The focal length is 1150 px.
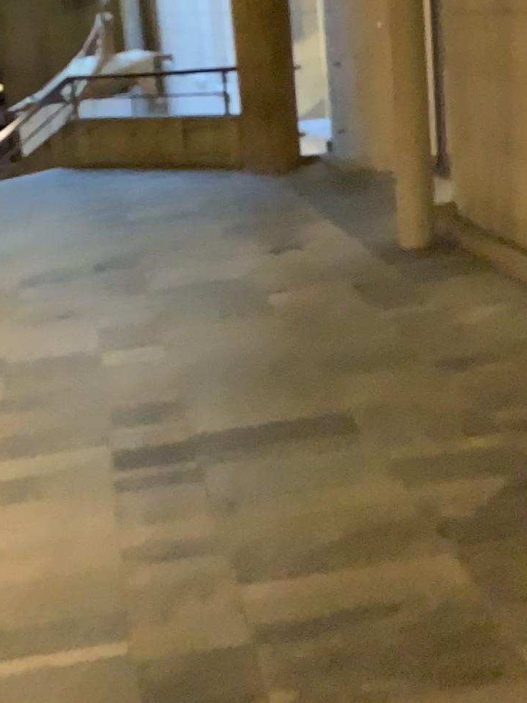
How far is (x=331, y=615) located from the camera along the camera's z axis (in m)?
3.03

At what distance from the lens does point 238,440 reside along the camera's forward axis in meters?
4.22

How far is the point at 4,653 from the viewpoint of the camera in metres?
2.97

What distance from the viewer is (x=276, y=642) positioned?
9.61 ft

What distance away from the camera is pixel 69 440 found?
4.37m

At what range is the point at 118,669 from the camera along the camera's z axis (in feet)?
9.40

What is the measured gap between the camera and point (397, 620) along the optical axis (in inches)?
118

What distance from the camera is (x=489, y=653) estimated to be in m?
2.81

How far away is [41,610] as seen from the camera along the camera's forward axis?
3.17 m

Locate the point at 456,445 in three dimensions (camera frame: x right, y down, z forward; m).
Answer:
(0.66, 0.32, 4.03)
